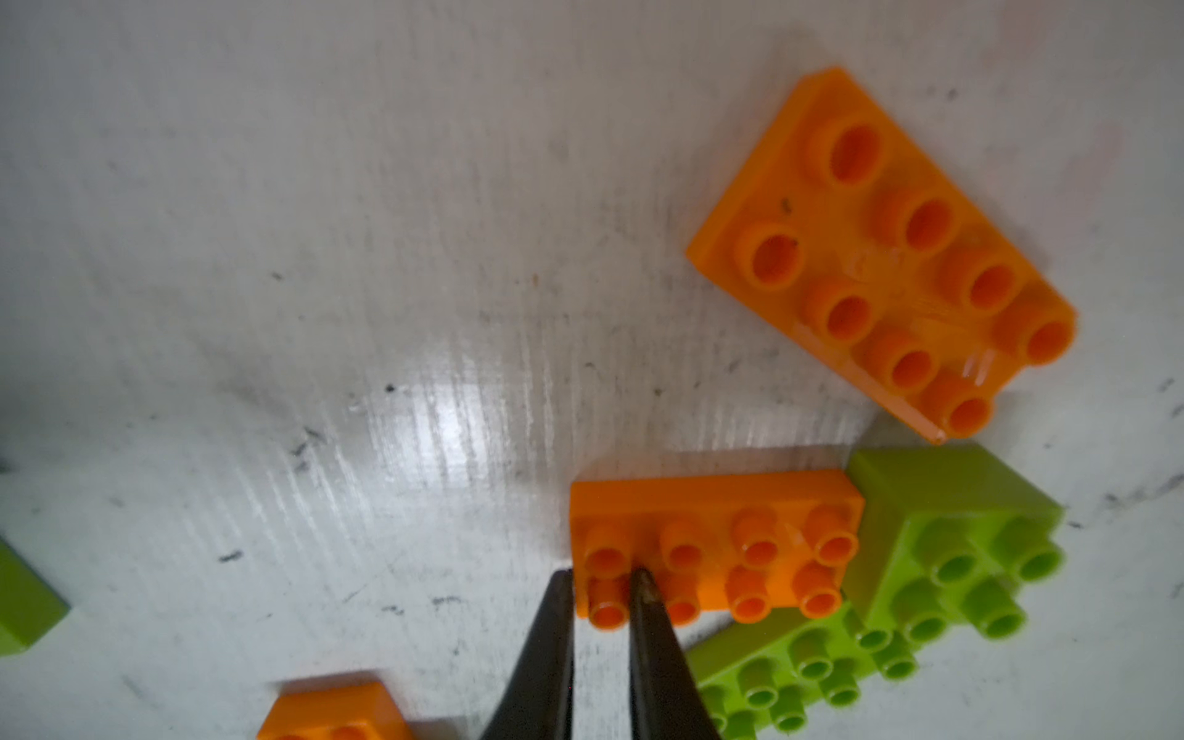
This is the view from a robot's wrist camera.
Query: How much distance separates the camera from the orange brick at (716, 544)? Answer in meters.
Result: 0.090 m
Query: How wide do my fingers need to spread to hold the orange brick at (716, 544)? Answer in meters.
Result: 0.031 m
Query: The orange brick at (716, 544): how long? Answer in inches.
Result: 2.5 in
